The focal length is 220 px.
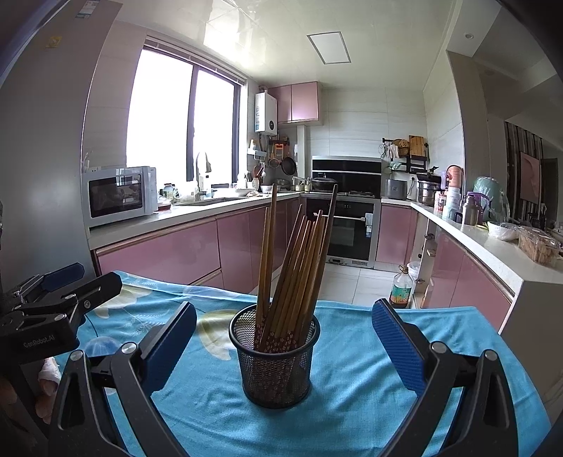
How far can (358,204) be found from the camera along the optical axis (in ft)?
7.10

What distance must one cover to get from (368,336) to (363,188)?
2.45m

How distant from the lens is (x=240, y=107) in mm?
2189

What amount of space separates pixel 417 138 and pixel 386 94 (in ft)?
2.33

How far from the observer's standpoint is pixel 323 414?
179 mm

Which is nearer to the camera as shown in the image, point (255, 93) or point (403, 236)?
point (403, 236)

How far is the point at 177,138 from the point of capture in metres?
1.55

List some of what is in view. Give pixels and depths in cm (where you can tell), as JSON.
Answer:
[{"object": "blue tablecloth", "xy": [359, 380], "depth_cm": 22.1}, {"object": "mesh cup", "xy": [275, 355]}, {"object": "chopsticks", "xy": [296, 267], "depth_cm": 24.4}]

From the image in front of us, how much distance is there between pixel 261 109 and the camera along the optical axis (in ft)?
7.43

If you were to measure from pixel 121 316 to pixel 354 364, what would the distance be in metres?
0.42

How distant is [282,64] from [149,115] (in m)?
1.54

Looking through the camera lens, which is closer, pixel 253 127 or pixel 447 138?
pixel 447 138

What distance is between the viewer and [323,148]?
2686 millimetres

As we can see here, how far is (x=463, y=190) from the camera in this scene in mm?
1150

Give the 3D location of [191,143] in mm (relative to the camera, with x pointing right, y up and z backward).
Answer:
(-836, 924, -1715)

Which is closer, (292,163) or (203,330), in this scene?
(203,330)

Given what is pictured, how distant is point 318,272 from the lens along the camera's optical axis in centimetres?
20.8

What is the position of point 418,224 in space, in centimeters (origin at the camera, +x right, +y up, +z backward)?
(123.2, 17.5, -167.7)
